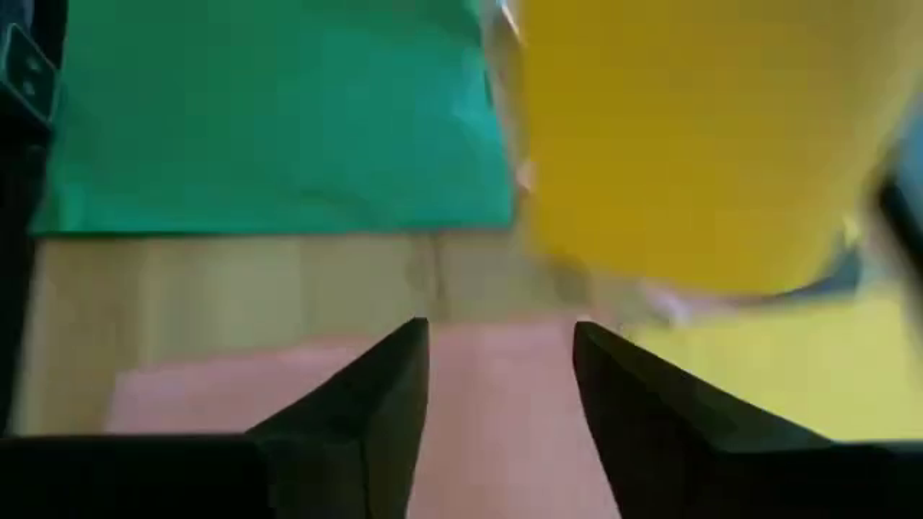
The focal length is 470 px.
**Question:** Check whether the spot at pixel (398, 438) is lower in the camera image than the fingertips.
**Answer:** yes

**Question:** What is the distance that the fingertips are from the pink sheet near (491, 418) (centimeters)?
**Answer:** 21

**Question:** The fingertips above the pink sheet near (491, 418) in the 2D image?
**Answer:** yes

